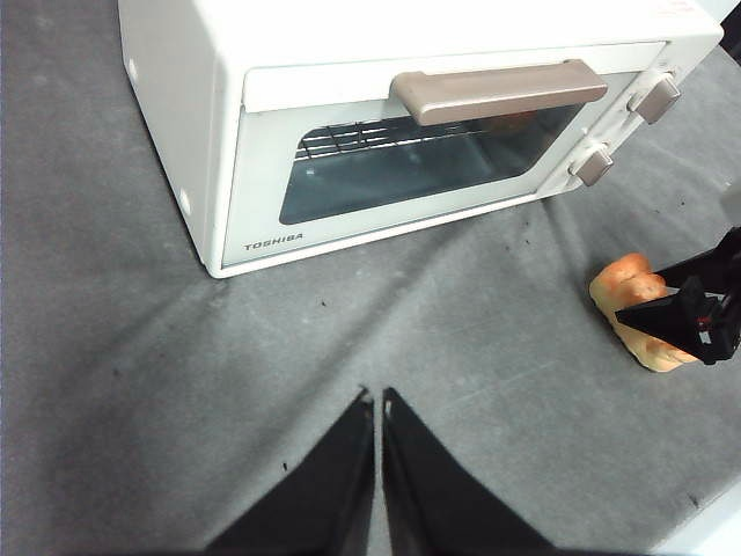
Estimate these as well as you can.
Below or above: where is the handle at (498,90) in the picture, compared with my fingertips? The handle at (498,90) appears above the fingertips in the picture.
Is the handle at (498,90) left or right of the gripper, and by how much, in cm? From here, 6.1 cm to the right.
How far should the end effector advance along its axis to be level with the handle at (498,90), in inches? Something like 6.7 in.
